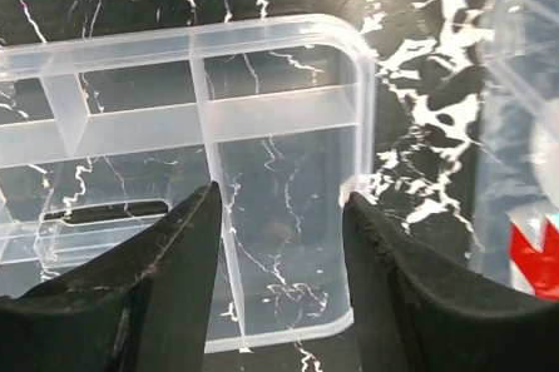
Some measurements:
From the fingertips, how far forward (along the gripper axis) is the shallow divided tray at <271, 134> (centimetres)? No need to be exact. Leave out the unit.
4
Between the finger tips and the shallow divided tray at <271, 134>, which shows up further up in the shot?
the shallow divided tray at <271, 134>
